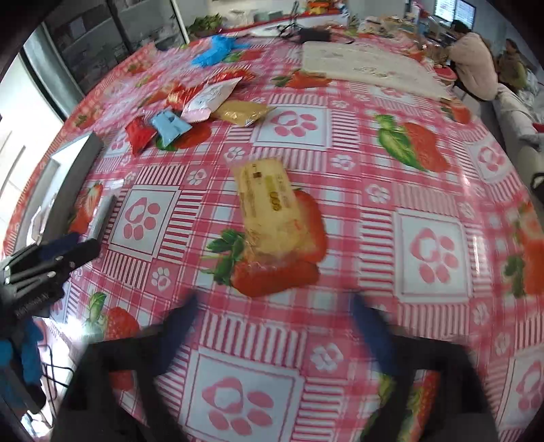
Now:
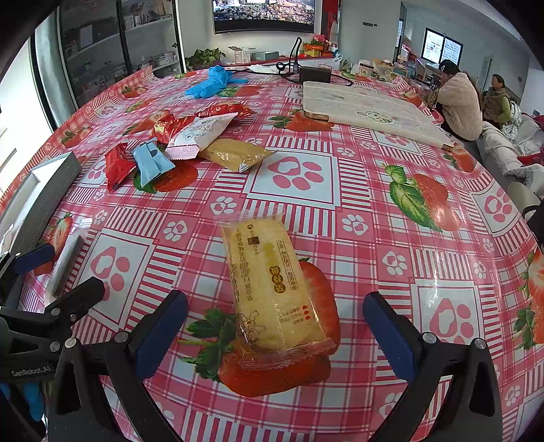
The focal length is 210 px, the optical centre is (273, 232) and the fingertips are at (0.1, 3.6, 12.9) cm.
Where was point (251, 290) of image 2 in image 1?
[255, 210]
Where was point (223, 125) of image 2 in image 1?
[229, 89]
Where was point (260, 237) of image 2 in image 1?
[262, 172]
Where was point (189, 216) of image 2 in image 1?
[207, 165]
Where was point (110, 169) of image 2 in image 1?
[133, 137]
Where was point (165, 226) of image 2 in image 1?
[188, 175]
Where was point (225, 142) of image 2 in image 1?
[233, 103]
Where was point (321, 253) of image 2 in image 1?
[312, 184]
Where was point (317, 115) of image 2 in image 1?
[315, 73]
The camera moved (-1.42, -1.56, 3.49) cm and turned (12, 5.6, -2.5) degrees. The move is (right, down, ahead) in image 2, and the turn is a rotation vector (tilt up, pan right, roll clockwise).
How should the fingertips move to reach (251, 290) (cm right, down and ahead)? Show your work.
Same point in image 1: (255, 210)
Lens distortion: small
With the camera's turn undone = (255, 210) rotated by (-12, -5.6, 2.5) degrees = (234, 253)
Disparity in y = 253 - 290 = -37 px
Pixels from centre = 253 - 232 = 21 px
Depth = (focal length * move down - pixels from centre * move ahead) / disparity = (210 * (-1.56) - 21 * 3.49) / (-37) = (-327.6 - 73.29) / (-37) = -400.89 / (-37) = 10.8 cm
Right of the camera = (x - centre x) * depth / focal length = (251 - 273) * 10.8 / 210 = -1.1 cm
Down from the camera = (y - centre y) * depth / focal length = (290 - 232) * 10.8 / 210 = 3.0 cm
From the fingertips = (right, down, depth) - fingertips = (-1.1, 3.0, 10.8) - (0.1, 3.6, 12.9) = (-1.2, -0.6, -2.1) cm
Between the fingers? maybe
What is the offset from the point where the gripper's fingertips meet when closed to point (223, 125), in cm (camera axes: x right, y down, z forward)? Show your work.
Same point in image 1: (229, 89)
Lens distortion: too large to triangulate
Depth by eye ~ 19.2 cm
Right of the camera ~ -5.2 cm
Down from the camera ~ -11.0 cm
From the fingertips = (right, down, depth) - fingertips = (-5.2, -11.0, 19.2) - (0.1, 3.6, 12.9) = (-5.3, -14.6, 6.3) cm
Between the fingers? no
